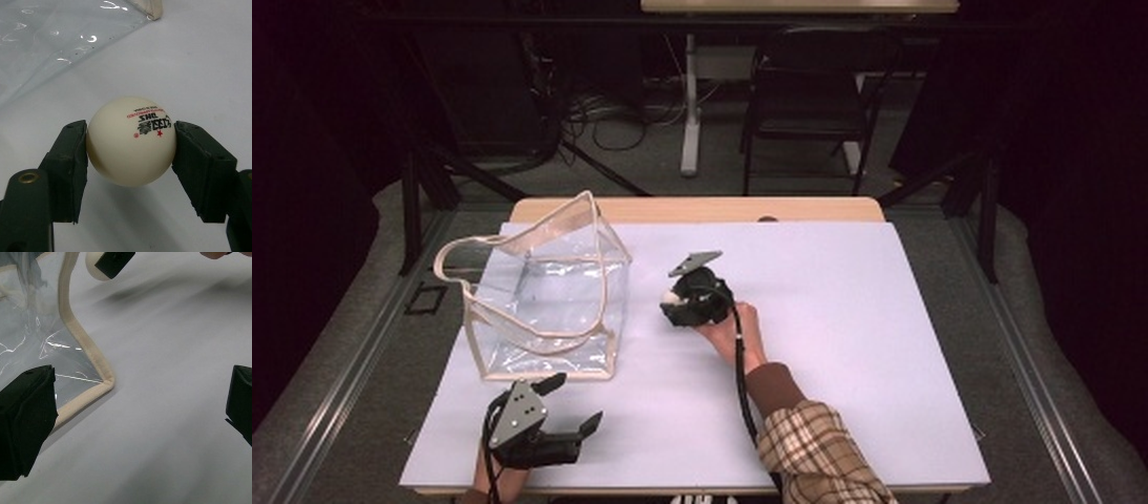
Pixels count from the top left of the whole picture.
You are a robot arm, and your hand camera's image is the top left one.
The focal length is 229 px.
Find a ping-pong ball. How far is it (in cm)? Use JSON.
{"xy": [131, 141], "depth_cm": 7.3}
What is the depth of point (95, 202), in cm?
13.0
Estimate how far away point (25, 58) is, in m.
0.18
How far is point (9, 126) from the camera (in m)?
0.15
